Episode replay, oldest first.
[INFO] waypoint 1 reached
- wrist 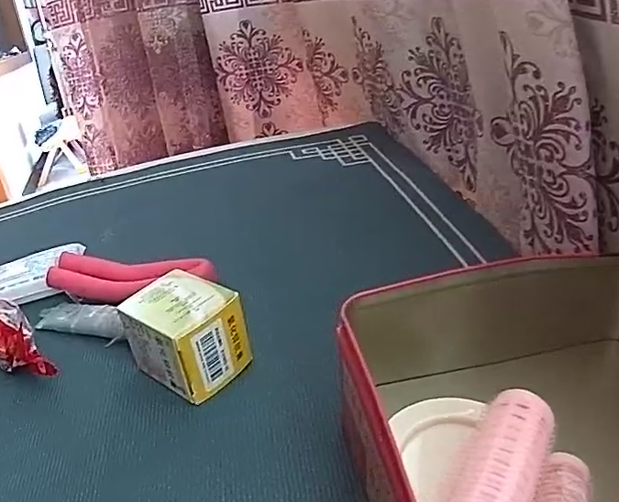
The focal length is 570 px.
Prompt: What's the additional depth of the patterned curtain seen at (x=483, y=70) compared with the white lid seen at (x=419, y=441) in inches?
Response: 6.2 in.

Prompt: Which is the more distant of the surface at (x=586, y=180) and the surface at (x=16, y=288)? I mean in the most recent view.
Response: The surface at (x=16, y=288).

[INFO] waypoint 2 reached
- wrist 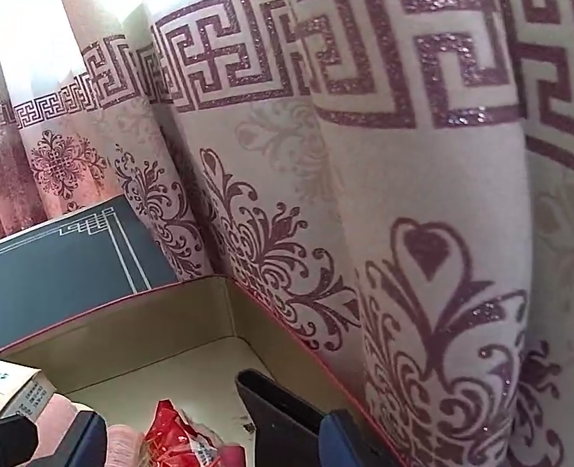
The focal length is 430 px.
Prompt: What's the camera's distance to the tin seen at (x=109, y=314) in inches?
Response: 10.4 in.

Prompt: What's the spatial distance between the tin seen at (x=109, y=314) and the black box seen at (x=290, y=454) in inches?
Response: 6.8 in.

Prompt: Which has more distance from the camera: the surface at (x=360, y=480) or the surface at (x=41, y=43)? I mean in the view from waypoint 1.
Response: The surface at (x=41, y=43).

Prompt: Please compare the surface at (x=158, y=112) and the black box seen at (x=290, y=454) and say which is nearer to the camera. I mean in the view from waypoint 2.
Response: The black box seen at (x=290, y=454).

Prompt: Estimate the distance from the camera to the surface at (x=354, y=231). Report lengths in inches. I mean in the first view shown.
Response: 16.5 in.

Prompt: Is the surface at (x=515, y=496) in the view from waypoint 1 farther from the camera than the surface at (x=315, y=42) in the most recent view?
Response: Yes.

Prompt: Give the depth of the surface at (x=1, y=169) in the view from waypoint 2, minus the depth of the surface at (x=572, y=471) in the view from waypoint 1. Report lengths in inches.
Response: 20.0 in.

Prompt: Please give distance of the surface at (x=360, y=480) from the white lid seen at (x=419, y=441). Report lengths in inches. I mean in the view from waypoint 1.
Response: 1.3 in.

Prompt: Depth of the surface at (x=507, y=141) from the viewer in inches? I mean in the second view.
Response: 3.0 in.

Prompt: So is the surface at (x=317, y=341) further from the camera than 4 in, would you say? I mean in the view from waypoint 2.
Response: Yes.

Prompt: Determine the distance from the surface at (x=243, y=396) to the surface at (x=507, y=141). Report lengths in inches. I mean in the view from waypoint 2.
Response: 5.4 in.

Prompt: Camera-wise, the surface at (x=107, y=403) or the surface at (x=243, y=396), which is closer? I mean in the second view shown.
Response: The surface at (x=243, y=396).

